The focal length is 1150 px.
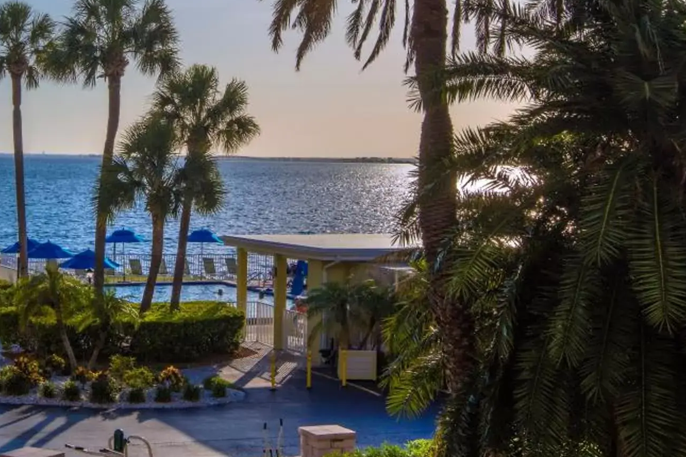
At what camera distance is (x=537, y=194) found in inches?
440

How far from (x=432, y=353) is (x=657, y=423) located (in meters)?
2.93

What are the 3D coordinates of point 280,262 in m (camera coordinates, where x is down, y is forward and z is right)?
(0.84, 29.11, -1.58)

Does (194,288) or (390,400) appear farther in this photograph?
(194,288)

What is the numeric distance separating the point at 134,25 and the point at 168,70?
65.5 inches

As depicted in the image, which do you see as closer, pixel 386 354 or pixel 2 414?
pixel 2 414

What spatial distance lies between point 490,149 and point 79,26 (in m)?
23.7

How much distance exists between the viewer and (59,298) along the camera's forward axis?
24.6m

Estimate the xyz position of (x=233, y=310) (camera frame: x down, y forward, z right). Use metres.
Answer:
(2.06, 29.20, -2.77)

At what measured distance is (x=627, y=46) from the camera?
11.0 metres

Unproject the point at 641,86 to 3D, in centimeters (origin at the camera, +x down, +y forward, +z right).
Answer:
(-126, 1051, 260)

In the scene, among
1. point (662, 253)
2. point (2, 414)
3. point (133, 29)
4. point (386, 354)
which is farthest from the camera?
point (133, 29)

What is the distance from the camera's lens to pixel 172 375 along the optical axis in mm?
23194

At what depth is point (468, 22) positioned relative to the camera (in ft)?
50.7

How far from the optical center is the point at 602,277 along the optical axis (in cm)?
1076

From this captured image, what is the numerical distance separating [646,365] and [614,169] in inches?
68.4

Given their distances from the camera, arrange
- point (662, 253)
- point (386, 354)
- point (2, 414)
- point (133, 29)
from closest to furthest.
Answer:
point (662, 253) → point (2, 414) → point (386, 354) → point (133, 29)

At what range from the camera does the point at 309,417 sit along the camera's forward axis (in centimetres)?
2198

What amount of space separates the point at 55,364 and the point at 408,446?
41.0 ft

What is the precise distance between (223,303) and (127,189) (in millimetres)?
3918

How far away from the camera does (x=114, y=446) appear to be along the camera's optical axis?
42.2 ft

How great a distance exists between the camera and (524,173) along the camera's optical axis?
11.6 metres
